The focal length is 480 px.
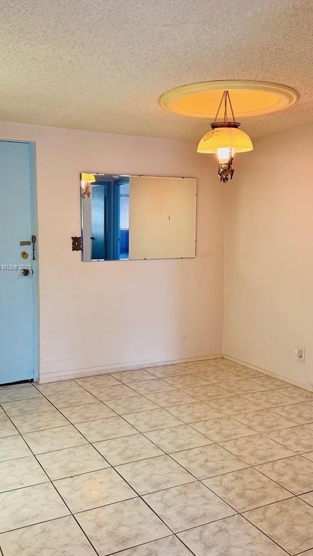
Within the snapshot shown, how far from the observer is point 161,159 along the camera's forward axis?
15.4 feet

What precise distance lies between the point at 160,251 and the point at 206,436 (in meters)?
2.06

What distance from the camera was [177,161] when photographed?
4.80m

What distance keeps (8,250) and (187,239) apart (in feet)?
5.92

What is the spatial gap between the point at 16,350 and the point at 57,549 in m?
2.35

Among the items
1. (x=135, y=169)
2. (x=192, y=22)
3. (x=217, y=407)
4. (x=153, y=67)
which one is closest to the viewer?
(x=192, y=22)

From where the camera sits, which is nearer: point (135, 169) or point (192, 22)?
point (192, 22)

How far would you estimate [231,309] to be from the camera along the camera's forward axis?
5.13m

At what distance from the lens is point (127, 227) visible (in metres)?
4.57

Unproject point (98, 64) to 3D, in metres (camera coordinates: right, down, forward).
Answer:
(-0.31, -1.15, 2.53)

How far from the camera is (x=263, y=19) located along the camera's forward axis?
1.99m

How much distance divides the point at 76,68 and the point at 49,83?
14.2 inches

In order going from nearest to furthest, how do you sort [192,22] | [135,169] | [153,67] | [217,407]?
[192,22], [153,67], [217,407], [135,169]

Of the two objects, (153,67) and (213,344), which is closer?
(153,67)

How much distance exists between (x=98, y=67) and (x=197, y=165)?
2.46 metres

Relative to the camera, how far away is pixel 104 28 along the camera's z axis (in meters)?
2.07

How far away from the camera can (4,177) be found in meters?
4.05

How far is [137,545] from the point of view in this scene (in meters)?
2.12

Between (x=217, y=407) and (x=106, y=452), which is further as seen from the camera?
(x=217, y=407)

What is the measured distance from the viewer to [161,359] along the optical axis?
4.94 m

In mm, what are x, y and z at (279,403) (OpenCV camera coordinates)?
(994, 1014, 3906)

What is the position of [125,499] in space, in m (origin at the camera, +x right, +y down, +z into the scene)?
(-0.16, 1.14, 2.48)

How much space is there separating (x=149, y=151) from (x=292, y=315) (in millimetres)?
2055
